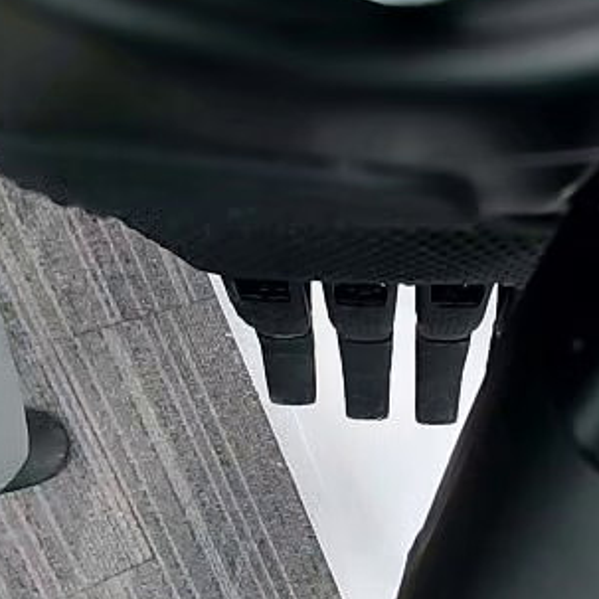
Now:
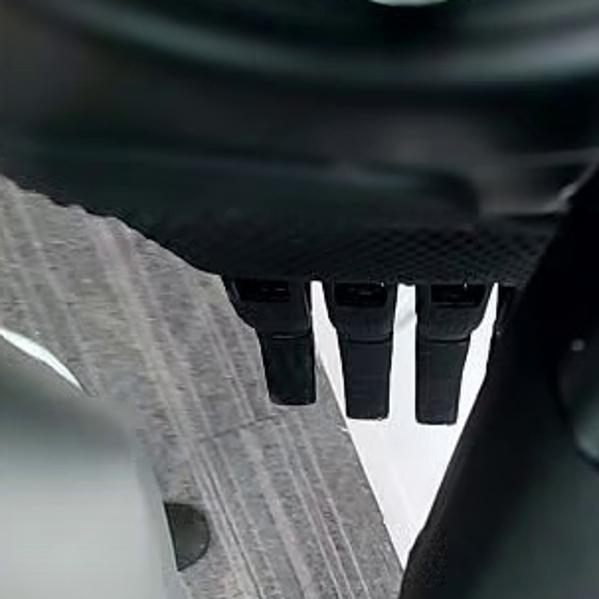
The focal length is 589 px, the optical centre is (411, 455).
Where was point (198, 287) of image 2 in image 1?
hidden
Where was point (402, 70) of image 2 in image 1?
on the gripper
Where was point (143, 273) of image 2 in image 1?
out of view
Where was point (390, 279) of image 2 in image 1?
on the gripper
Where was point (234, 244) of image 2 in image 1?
on the gripper
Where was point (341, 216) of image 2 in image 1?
on the gripper
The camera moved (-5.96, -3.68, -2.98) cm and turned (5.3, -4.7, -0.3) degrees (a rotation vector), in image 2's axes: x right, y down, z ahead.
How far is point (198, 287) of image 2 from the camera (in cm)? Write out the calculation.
In image 1: hidden, so can't triangulate
Depth by eye ≈ 58.6 cm
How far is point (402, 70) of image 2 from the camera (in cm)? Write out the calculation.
In image 1: it moves with the camera, so can't triangulate
Depth by eye ≈ 4.1 cm
